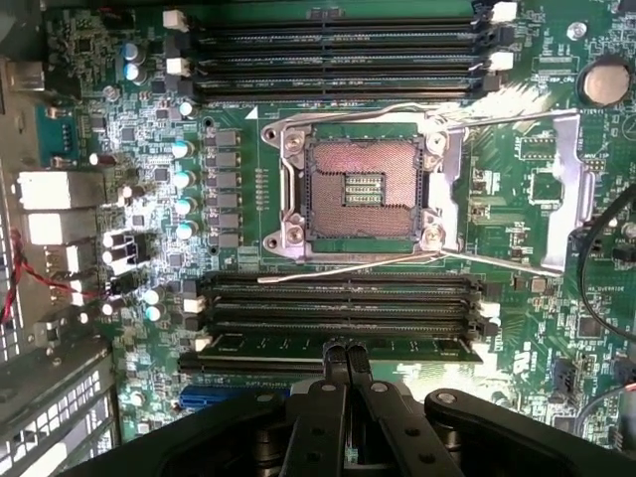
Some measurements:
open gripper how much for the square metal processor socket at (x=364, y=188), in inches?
Approx. 2.2 inches.

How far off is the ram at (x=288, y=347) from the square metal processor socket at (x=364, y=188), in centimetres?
Approx. 8.9 centimetres.

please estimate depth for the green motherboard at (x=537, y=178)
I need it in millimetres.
Approx. 194 millimetres.

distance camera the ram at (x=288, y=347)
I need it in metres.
Approx. 0.196 metres.

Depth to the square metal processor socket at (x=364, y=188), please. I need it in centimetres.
Approx. 19.8 centimetres.

